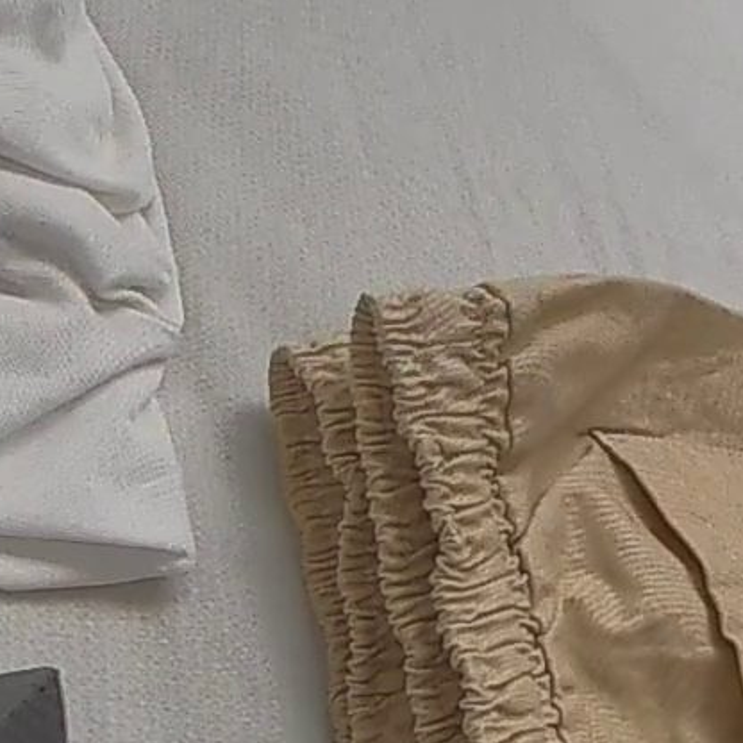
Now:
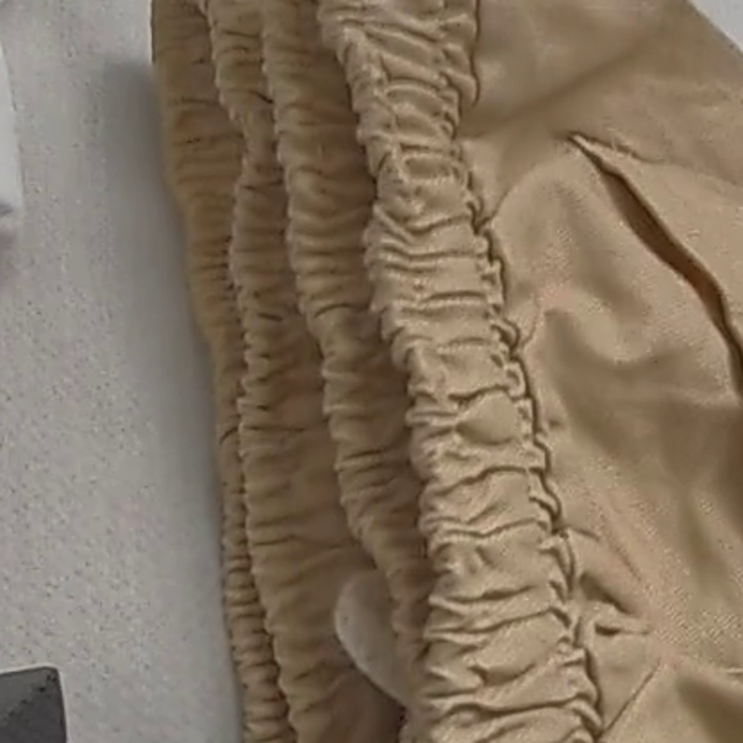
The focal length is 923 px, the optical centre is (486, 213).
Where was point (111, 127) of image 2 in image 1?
[243, 464]
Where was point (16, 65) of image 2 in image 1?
[176, 430]
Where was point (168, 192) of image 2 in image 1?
[288, 512]
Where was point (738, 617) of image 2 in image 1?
out of view
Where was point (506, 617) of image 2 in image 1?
out of view
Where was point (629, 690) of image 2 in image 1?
out of view
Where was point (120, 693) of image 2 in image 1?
out of view
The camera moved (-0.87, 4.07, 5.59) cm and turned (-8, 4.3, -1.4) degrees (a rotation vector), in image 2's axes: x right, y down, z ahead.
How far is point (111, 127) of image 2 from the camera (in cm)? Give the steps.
In image 1: (243, 464)
Lens distortion: too large to triangulate
Depth by eye ≈ 14.2 cm
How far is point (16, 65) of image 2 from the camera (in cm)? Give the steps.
In image 1: (176, 430)
Lens distortion: too large to triangulate
Depth by eye ≈ 13.4 cm
